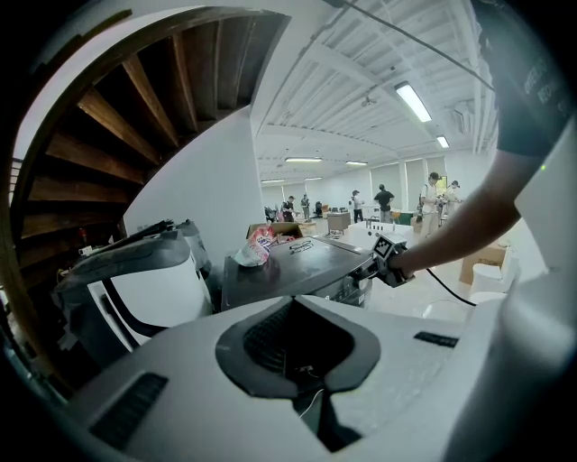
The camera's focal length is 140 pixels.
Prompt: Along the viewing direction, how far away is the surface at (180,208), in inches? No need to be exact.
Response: 51 inches

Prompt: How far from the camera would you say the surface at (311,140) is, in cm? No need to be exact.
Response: 305 centimeters

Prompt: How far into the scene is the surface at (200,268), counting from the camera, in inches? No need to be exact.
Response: 42 inches

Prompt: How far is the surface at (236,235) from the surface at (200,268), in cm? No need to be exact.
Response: 68 centimeters

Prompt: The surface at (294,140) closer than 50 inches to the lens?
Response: no

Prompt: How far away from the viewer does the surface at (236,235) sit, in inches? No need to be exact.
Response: 66 inches

